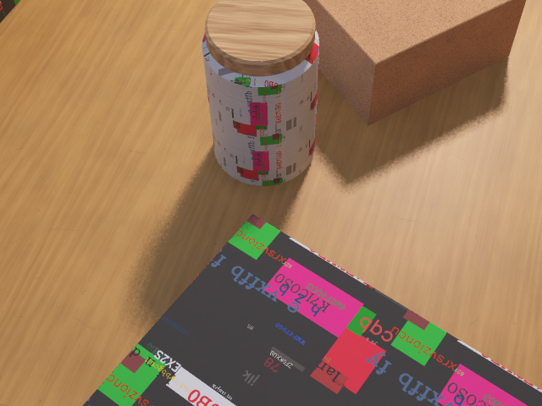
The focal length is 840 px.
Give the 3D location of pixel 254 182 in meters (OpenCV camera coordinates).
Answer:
(-0.013, -0.017, 0.675)

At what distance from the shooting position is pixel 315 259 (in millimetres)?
578

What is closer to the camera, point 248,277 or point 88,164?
point 248,277

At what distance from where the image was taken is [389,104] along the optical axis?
710mm

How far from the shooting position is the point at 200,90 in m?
0.74

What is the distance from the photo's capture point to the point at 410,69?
0.69m

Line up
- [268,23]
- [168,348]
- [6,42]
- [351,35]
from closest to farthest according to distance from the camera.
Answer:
[168,348], [268,23], [351,35], [6,42]

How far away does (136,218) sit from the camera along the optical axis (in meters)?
0.67

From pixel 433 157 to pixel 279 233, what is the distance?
0.18 meters

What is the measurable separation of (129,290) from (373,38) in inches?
10.82

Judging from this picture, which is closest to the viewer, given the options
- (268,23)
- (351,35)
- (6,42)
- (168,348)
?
(168,348)

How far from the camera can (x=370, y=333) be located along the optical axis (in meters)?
0.55

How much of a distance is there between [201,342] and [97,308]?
117mm

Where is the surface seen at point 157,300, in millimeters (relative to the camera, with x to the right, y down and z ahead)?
(-85, 73, 628)

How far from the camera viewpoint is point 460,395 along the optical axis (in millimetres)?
522

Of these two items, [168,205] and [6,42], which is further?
[6,42]

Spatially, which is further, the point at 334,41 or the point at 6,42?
the point at 6,42

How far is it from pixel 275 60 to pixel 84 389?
0.27m

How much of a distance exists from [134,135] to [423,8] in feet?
0.86

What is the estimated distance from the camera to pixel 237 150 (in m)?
0.65

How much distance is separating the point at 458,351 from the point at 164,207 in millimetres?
263

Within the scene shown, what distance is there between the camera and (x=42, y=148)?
71.1 cm

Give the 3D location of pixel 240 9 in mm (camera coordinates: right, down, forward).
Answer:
(-22, -137, 595)
